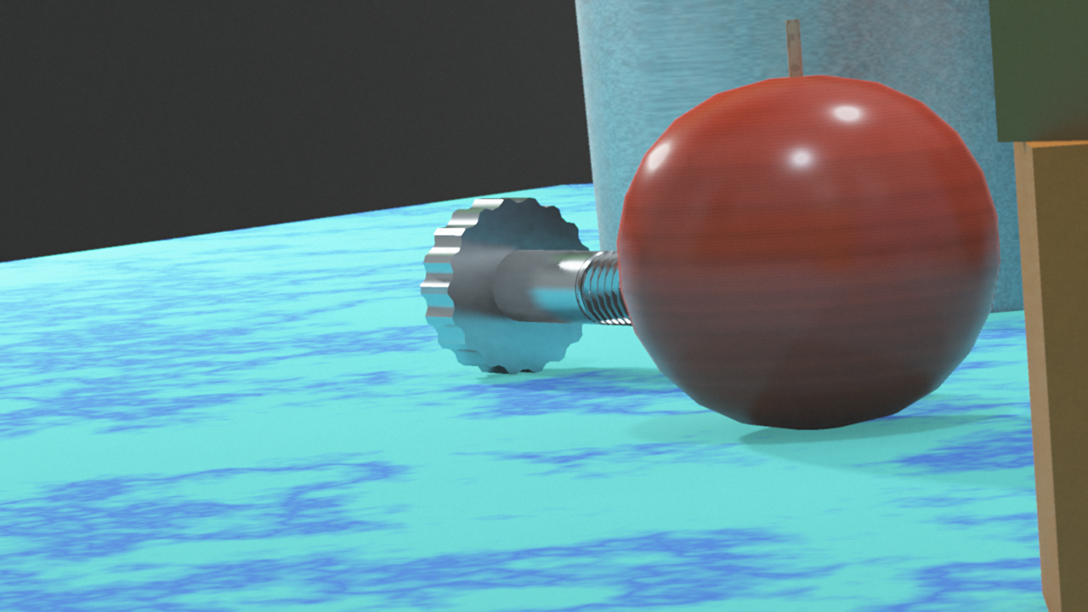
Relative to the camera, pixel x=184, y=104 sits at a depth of 151.6 in.
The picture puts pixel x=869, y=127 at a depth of 26.1 in.
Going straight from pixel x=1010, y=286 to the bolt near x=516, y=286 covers 5.6 in.
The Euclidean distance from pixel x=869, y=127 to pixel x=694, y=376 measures 2.1 in.
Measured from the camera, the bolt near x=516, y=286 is 32.4 in away.
